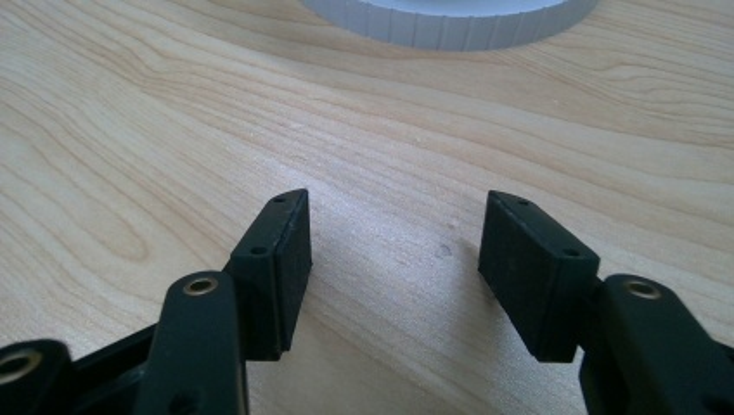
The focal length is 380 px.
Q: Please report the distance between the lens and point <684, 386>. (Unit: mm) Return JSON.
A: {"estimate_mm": 46}
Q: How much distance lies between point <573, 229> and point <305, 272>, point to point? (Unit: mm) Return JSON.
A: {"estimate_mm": 81}
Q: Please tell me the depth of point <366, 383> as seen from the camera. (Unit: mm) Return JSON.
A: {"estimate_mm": 93}
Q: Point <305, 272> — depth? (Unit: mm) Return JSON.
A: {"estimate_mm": 96}
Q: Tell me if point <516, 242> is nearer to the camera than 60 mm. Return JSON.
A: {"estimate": false}
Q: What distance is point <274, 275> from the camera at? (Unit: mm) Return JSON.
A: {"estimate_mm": 67}
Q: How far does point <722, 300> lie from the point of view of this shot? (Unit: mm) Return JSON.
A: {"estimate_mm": 104}
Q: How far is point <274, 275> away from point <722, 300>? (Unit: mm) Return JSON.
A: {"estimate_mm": 121}
